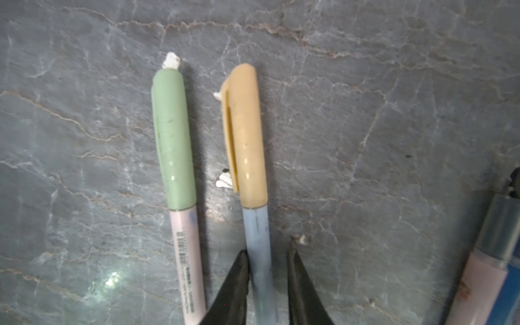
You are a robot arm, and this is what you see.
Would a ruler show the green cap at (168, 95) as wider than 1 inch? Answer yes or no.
No.
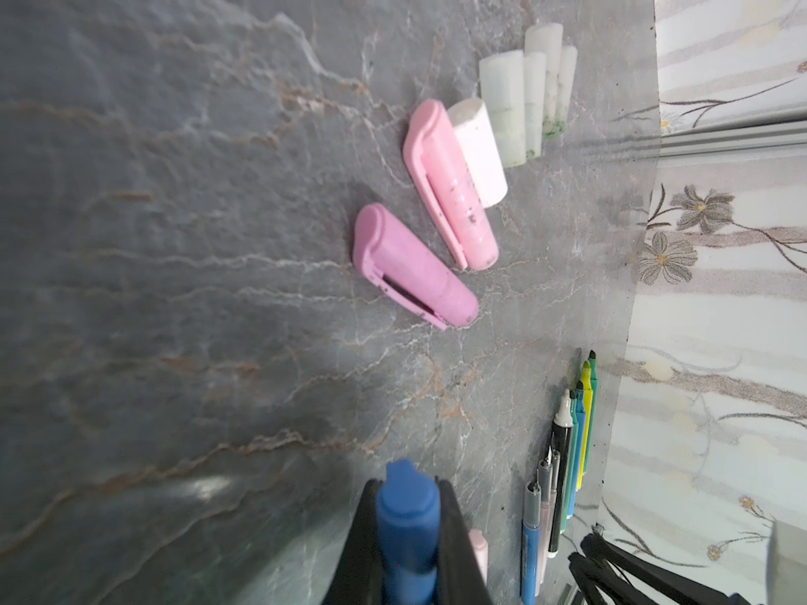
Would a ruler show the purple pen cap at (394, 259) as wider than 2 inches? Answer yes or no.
No.
